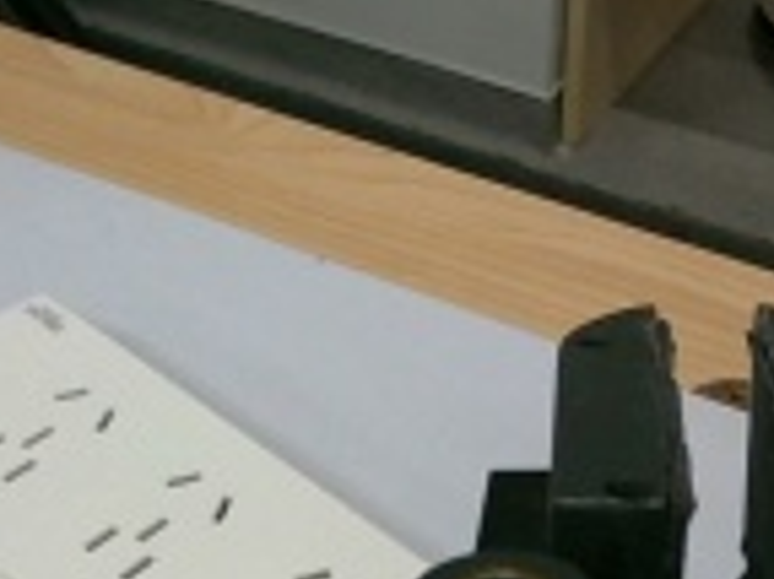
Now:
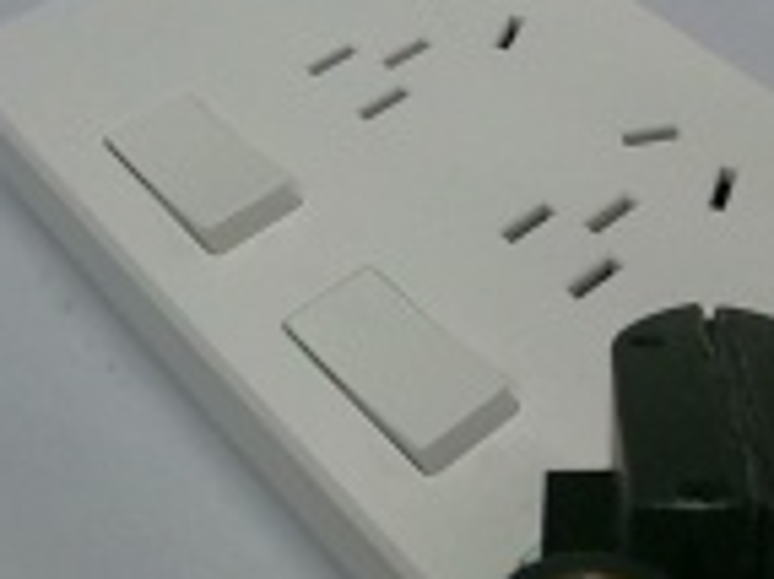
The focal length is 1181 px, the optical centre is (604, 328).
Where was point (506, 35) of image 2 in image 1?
[102, 421]
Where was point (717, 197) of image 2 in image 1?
[218, 515]
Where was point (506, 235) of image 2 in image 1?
[86, 547]
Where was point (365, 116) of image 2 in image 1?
[7, 480]
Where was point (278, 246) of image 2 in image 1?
out of view
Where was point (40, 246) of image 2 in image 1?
out of view
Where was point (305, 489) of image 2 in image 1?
out of view
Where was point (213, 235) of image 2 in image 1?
out of view
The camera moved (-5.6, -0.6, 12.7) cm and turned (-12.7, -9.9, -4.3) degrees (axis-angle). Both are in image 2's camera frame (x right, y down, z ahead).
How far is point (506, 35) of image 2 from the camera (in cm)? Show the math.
In image 1: (102, 421)
Lens distortion: small
With the camera's turn undone = (102, 421) rotated by (12.7, 9.9, 4.3) degrees = (330, 131)
Disparity in x = 330 - 506 = -176 px
Pixels from centre = 330 - 604 = -274 px
Depth = (focal length * move right - pixels from centre * move ahead) / disparity = (1181 * (-5.6) - (-274) * 12.7) / (-176) = (-6613.6 - (-3479.8)) / (-176) = -3133.8 / (-176) = 17.8 cm
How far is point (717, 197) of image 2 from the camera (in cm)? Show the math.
In image 1: (218, 515)
Lens distortion: small
With the camera's turn undone = (218, 515) rotated by (12.7, 9.9, 4.3) degrees = (434, 228)
Disparity in x = 434 - 717 = -283 px
Pixels from centre = 434 - 604 = -170 px
Depth = (focal length * move right - pixels from centre * move ahead) / disparity = (1181 * (-5.6) - (-170) * 12.7) / (-283) = (-6613.6 - (-2159)) / (-283) = -4454.6 / (-283) = 15.7 cm
